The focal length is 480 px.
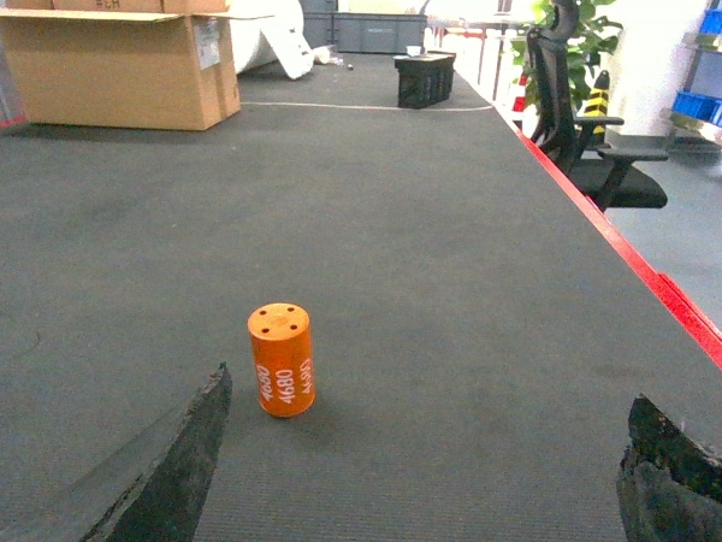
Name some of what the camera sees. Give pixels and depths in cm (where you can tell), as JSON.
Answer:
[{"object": "orange cap", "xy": [282, 360], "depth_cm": 34.9}, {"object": "office chair", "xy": [586, 119]}]

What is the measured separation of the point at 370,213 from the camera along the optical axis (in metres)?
0.759

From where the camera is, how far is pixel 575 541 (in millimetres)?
296

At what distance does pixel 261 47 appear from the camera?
1.922 meters

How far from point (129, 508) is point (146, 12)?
1255 mm

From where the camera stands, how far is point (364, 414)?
38.4 centimetres

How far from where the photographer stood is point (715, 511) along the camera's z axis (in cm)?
7.0

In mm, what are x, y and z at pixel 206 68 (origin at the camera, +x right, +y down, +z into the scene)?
(-365, -479, 1154)

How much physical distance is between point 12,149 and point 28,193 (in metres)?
0.308

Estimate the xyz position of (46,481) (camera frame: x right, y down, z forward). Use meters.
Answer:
(-0.216, 0.144, 0.327)

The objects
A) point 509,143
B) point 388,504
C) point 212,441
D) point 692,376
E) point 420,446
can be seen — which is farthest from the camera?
point 509,143

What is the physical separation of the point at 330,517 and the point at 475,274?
1.186ft

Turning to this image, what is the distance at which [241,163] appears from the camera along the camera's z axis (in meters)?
0.969

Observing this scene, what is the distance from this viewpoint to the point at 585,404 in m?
0.398

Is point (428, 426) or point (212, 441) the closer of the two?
point (212, 441)

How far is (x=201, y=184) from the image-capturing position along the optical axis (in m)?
0.853

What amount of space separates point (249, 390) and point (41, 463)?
0.500 feet

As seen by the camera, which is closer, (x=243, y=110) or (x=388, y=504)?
(x=388, y=504)
